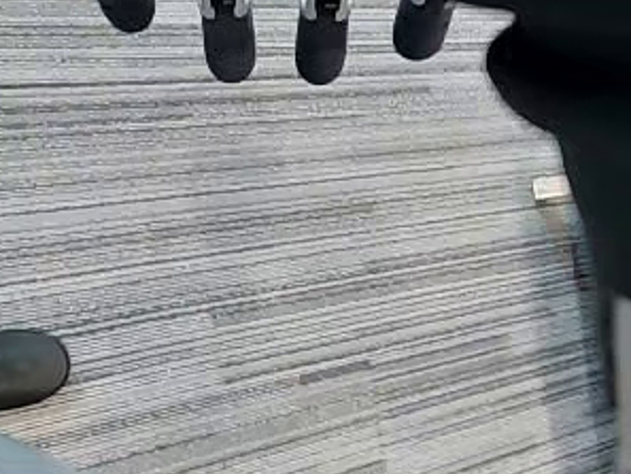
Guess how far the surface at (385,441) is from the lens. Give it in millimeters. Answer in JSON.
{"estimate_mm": 688}
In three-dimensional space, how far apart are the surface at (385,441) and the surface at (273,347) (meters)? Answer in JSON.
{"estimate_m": 0.158}
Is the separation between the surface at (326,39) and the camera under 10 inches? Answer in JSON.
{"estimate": true}
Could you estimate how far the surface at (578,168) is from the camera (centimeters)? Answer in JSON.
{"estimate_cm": 7.3}
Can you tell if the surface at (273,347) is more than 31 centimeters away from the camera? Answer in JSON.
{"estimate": true}
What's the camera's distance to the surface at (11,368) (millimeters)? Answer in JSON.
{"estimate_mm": 524}
